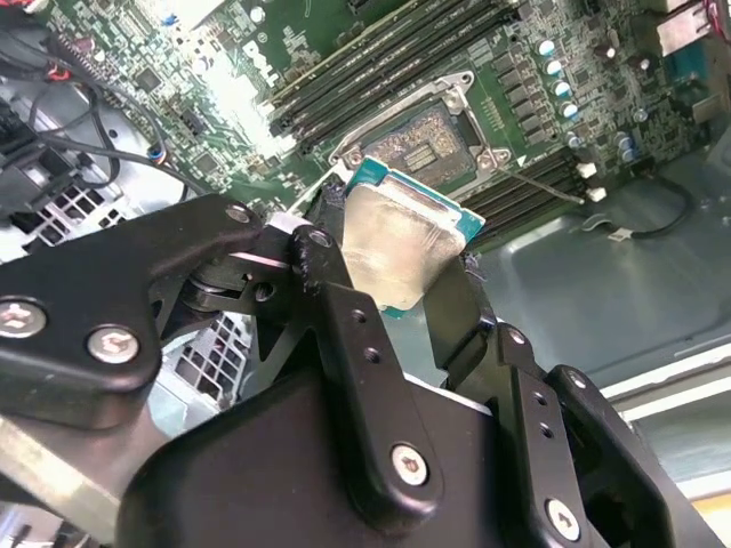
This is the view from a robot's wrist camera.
the point at (x=729, y=83) depth: 23.8 cm.
the point at (x=46, y=148) depth: 24.6 cm.
the point at (x=602, y=280) depth: 26.4 cm.
